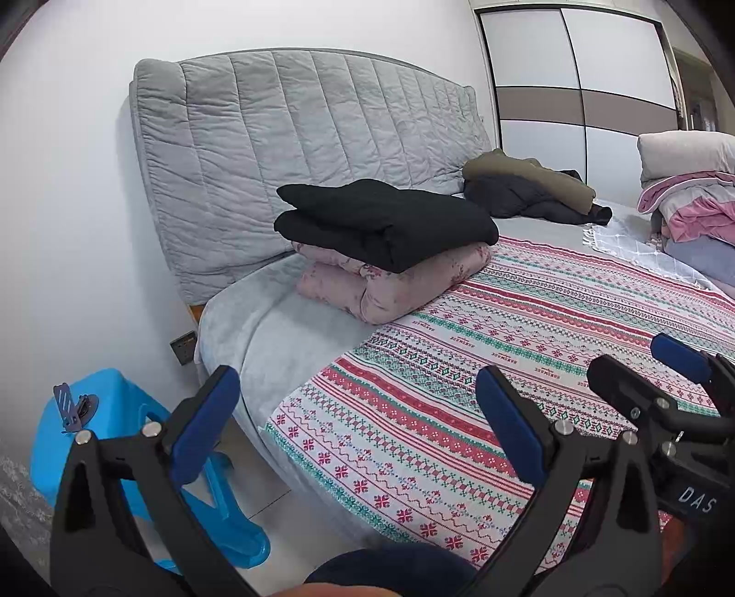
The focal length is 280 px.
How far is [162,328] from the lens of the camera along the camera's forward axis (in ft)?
2.15

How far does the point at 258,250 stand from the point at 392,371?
0.42 meters

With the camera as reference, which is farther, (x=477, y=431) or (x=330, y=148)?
(x=330, y=148)

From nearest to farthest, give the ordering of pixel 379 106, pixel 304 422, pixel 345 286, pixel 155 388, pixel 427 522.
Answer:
pixel 427 522 < pixel 304 422 < pixel 345 286 < pixel 155 388 < pixel 379 106

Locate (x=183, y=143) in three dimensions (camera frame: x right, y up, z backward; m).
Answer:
(-0.369, 0.315, -0.463)

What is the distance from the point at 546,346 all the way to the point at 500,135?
2187 millimetres

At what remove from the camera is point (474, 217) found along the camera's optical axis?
0.50 m

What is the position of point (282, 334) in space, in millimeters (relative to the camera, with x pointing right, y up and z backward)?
(-129, -77, -482)

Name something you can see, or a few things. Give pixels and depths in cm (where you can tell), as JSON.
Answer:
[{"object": "grey quilted headboard", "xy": [299, 147], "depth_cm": 65.9}, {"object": "blue plastic stool", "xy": [115, 413]}, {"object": "folded pink floral garment", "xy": [395, 280], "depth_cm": 42.0}, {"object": "folded black garment", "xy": [391, 221], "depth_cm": 34.4}, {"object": "sliding wardrobe", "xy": [574, 92]}]

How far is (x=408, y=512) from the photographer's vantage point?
0.20 meters

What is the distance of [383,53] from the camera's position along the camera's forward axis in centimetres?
86.8

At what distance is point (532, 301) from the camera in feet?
1.50

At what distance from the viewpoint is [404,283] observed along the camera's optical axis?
426 millimetres

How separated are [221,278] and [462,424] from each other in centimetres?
55.0

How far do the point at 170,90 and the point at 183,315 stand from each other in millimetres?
592

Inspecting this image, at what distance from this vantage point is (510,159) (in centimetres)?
93.7

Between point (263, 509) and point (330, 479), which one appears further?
point (263, 509)

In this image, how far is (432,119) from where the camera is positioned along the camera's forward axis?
1.02 meters
